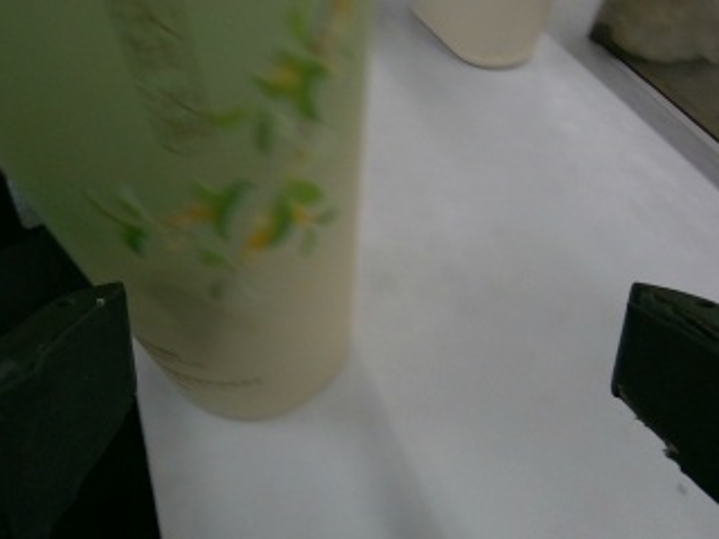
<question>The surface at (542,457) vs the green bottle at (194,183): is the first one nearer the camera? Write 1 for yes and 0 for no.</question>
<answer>0</answer>
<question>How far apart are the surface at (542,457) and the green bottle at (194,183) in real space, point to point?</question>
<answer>Roughly 157 millimeters.</answer>
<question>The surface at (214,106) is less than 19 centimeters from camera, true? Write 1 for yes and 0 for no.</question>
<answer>1</answer>
